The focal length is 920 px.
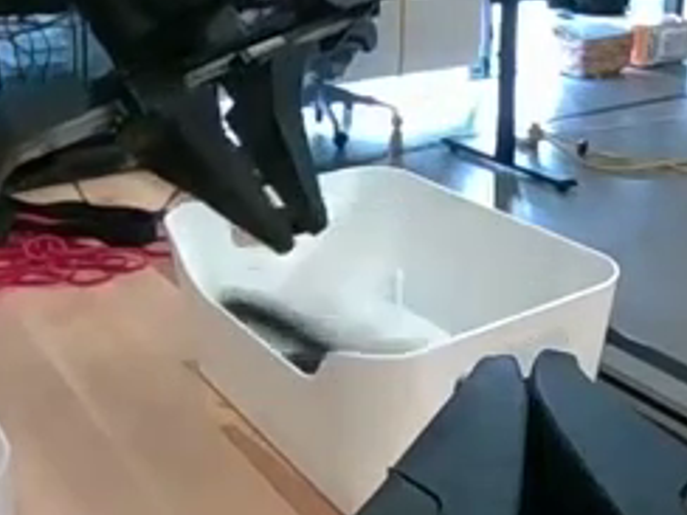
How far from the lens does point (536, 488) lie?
0.085 m

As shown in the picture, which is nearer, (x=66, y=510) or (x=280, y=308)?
(x=66, y=510)

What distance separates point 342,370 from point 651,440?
251 millimetres

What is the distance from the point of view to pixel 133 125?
362 millimetres

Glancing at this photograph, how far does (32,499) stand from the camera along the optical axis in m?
0.386

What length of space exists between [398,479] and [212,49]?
310mm

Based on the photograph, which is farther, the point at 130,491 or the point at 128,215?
the point at 128,215

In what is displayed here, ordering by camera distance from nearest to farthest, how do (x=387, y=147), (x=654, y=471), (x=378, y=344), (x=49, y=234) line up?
(x=654, y=471), (x=378, y=344), (x=49, y=234), (x=387, y=147)

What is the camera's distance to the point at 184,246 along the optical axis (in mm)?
452

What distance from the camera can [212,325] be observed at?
427 mm

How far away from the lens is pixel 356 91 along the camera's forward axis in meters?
4.282

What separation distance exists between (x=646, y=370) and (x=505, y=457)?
7.332 ft

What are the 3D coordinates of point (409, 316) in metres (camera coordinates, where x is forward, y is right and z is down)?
(0.515, 0.039, 0.033)

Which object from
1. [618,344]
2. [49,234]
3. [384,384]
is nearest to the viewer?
[384,384]

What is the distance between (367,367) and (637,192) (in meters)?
3.261

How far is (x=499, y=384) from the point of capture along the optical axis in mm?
91

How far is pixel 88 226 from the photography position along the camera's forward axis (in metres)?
0.662

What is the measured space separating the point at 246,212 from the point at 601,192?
318.7cm

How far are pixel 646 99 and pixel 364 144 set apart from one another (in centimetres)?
170.5

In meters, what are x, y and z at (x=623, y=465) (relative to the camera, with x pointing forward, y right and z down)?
(0.072, 0.023, 0.017)

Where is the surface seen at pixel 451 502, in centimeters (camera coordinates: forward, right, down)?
(6.7, 0.8, 1.8)

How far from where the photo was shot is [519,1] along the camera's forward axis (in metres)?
3.306

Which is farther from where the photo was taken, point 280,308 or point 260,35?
point 280,308
